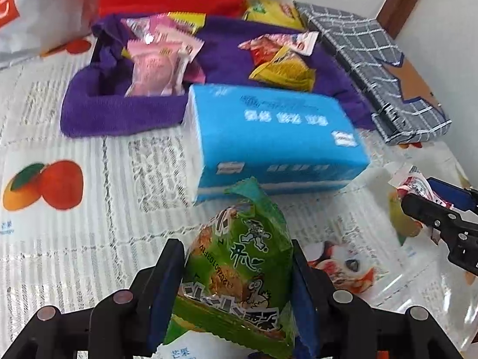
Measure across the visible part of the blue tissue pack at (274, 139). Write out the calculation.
Actual size: about 9.4 cm
Opposite edges: (270, 88), (279, 193)
Size in the image = sqrt((279 - 270)^2 + (193 - 88)^2) = 105 px
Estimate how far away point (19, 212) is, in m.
0.169
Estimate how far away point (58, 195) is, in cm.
18.9
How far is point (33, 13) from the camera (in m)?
0.219
